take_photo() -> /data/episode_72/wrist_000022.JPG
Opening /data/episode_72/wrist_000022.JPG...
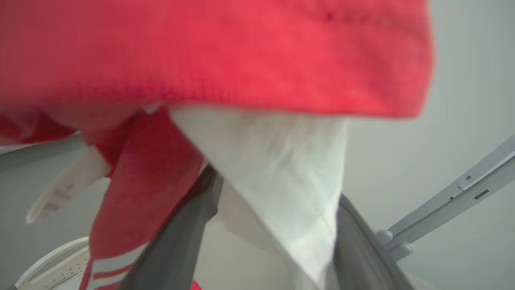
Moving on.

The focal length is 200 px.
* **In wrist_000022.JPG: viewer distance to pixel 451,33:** 36.8 cm.
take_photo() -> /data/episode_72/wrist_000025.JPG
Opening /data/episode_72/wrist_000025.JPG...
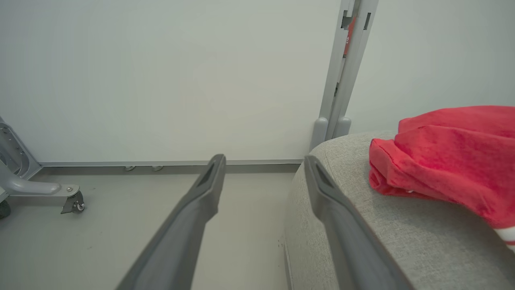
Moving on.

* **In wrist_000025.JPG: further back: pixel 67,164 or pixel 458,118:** Pixel 67,164.
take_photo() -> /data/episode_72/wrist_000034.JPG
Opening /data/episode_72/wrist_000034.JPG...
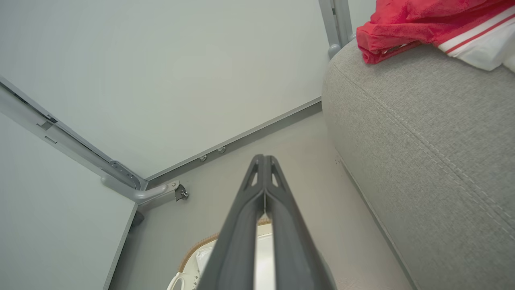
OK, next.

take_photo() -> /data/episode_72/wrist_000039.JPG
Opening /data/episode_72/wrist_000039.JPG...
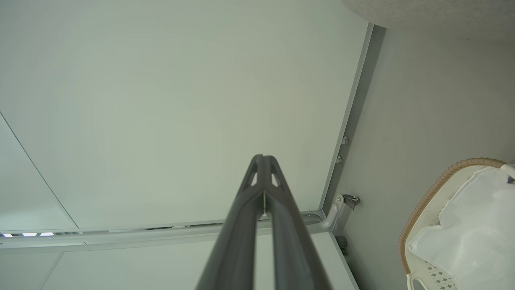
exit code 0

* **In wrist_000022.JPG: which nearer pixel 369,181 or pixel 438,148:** Pixel 438,148.
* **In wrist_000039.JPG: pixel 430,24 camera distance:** 21.9 cm.
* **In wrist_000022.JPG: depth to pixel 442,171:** 45.2 cm.
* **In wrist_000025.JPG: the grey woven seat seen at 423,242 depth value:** 16.7 cm.
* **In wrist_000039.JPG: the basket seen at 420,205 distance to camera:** 34.9 cm.
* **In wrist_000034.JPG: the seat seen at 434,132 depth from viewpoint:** 19.2 cm.
